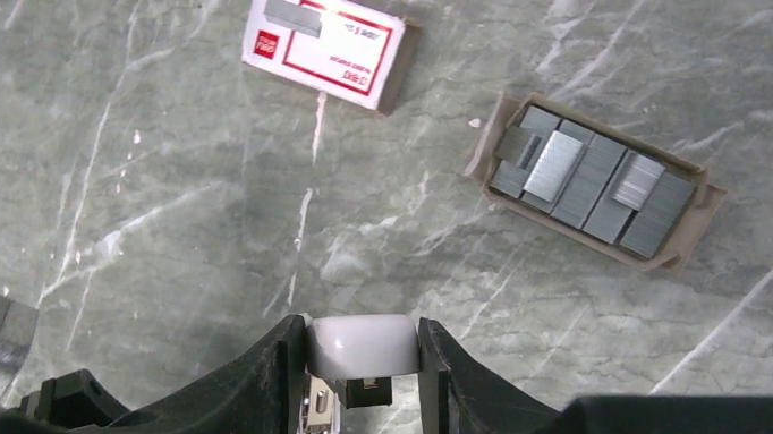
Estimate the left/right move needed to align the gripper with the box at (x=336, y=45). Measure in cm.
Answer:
Left: 1.4 centimeters
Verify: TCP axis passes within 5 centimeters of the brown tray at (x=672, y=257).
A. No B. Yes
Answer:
A
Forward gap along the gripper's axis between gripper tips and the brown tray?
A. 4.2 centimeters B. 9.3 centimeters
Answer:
A
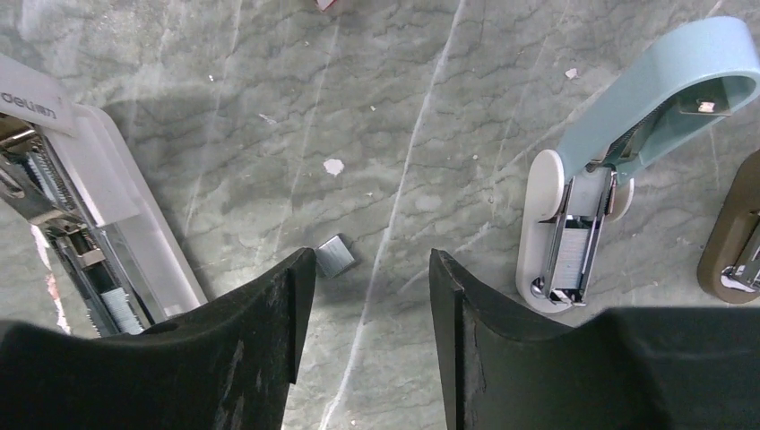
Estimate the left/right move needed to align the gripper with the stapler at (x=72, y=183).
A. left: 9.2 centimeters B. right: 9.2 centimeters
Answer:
A
